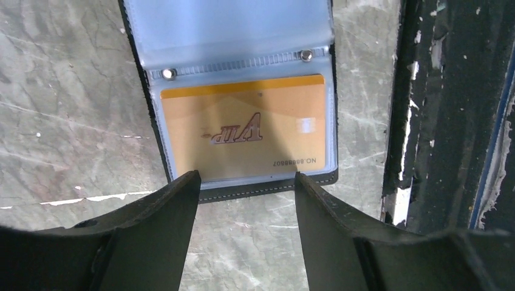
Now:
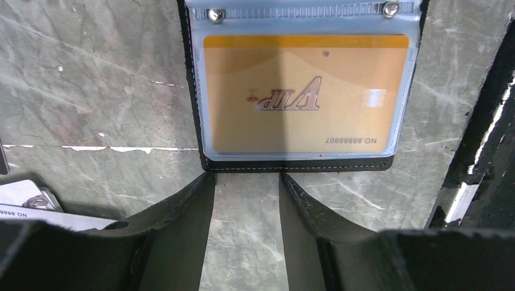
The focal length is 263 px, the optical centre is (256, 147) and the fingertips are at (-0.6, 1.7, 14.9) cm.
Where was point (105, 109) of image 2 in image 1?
[81, 164]
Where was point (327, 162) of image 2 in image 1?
[279, 182]
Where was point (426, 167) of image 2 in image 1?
[365, 179]
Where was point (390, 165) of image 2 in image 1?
[336, 180]
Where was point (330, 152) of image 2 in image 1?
[279, 173]
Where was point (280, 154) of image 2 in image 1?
[238, 179]
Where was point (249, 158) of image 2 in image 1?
[214, 186]
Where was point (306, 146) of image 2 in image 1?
[258, 170]
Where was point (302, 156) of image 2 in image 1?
[257, 179]
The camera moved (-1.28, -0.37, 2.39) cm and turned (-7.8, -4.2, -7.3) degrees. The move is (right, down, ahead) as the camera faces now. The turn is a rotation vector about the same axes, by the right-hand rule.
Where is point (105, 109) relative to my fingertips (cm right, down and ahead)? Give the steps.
In image 1: (81, 164)
Lens distortion: small
With the camera's turn undone = (81, 164) rotated by (7.8, 4.2, 7.3) degrees = (108, 108)
Shift in x = 108 - 105 = 3 px, too small to triangulate
Estimated depth ≈ 13.5 cm
Right of the camera = (x - centre x) × depth / focal length = (105 - 256) × 13.5 / 263 = -7.8 cm
Down from the camera = (y - centre y) × depth / focal length = (109 - 147) × 13.5 / 263 = -2.0 cm
Offset = (right, down, depth) - fingertips = (-7.8, -2.0, 13.5) - (-0.6, 1.7, 14.9) = (-7.2, -3.7, -1.4) cm
Between the fingers? no
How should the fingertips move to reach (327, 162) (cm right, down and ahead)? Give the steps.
In image 1: (279, 182)
Lens distortion: small
With the camera's turn undone = (279, 182) rotated by (7.8, 4.2, 7.3) degrees = (296, 150)
Shift in x = 296 - 327 = -31 px
Pixels from centre = 296 - 256 = 40 px
Depth = (focal length × move right - pixels from centre × move ahead) / shift = (263 × (-1.28) - 40 × 2.39) / (-31) = (-336.64 - 95.6) / (-31) = -432.24 / (-31) = 13.9 cm
Right of the camera = (x - centre x) × depth / focal length = (327 - 256) × 13.9 / 263 = 3.8 cm
Down from the camera = (y - centre y) × depth / focal length = (162 - 147) × 13.9 / 263 = 0.8 cm
Offset = (right, down, depth) - fingertips = (3.8, 0.8, 13.9) - (-0.6, 1.7, 14.9) = (4.4, -0.9, -1.0) cm
Between the fingers? maybe
